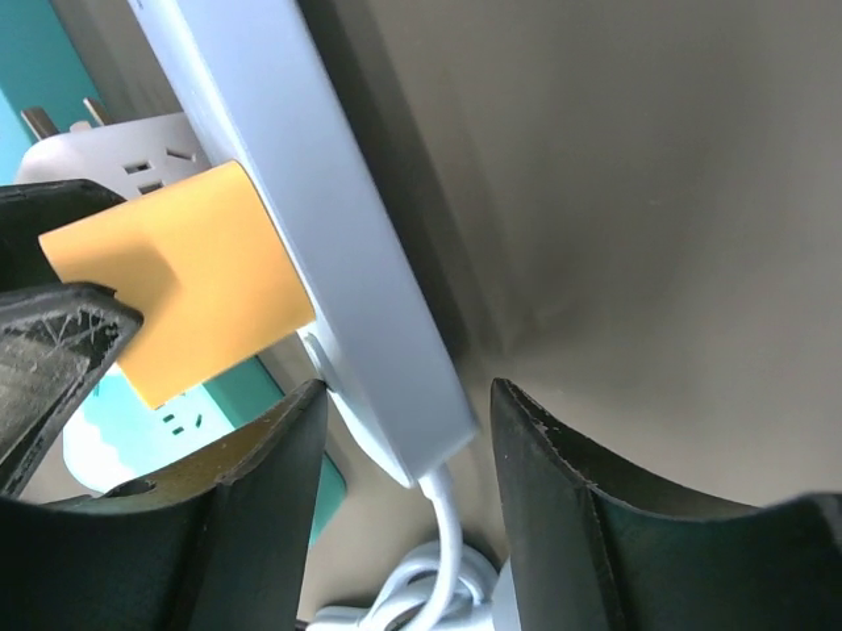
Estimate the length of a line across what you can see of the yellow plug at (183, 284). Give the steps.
True size ~ 4.0 cm
Edges: (137, 198), (229, 367)
Size in pixels = sqrt((229 - 137)**2 + (367 - 198)**2) = 192 px
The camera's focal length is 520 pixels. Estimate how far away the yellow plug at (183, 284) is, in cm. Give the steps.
Distance from the camera = focal length * true size / size in pixels = 520 * 4.0 / 192 = 10.8 cm
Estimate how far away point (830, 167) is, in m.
0.097
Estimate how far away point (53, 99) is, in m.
0.178
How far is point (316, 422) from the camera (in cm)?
13.0
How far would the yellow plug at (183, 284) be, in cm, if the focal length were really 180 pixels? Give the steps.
Distance from the camera = focal length * true size / size in pixels = 180 * 4.0 / 192 = 3.8 cm
